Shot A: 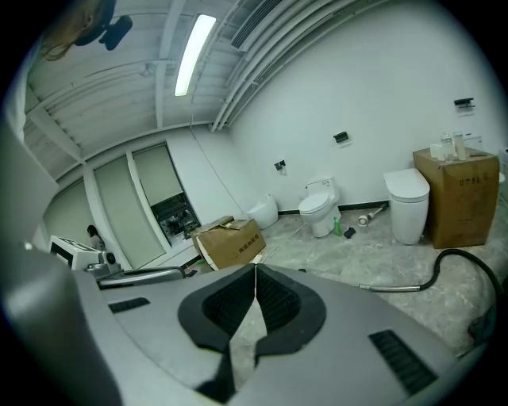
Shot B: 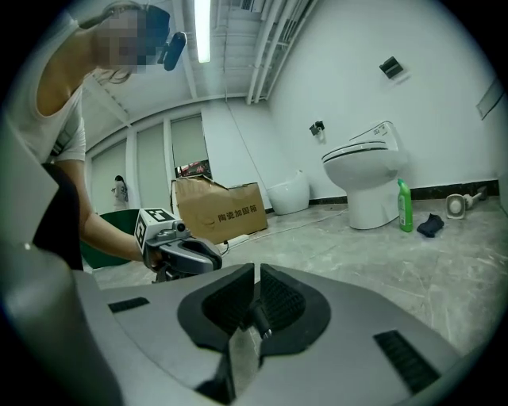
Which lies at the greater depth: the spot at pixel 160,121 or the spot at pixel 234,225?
the spot at pixel 160,121
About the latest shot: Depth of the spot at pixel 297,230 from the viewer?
about 2.9 feet
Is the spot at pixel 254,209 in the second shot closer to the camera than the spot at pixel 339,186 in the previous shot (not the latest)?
yes
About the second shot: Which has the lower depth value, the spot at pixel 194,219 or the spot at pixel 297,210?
the spot at pixel 194,219
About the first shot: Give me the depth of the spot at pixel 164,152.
about 7.2 feet
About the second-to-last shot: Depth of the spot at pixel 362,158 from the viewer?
about 4.0 feet
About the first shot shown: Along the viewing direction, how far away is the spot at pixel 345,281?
about 2.3 feet
